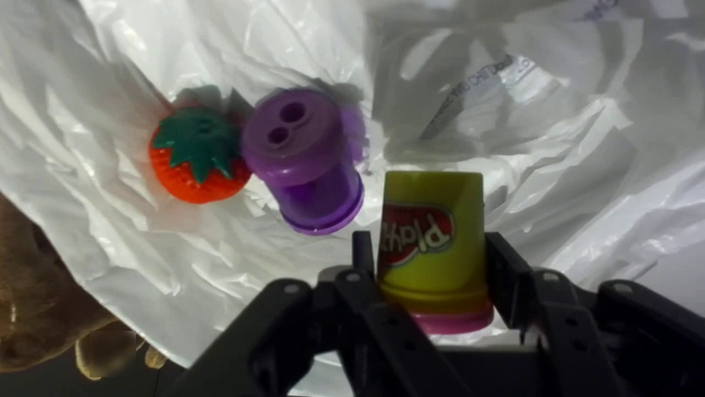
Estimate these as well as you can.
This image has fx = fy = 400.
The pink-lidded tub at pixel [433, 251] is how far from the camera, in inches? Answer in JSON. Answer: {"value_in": 5.4}
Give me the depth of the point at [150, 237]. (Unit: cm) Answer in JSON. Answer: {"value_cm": 20.4}
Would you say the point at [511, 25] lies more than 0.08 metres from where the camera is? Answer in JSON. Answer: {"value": true}
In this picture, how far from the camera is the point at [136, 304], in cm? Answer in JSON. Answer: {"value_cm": 22.4}
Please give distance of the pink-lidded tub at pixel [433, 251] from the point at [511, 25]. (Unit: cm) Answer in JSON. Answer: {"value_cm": 8.3}
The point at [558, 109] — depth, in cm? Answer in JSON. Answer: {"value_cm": 18.0}
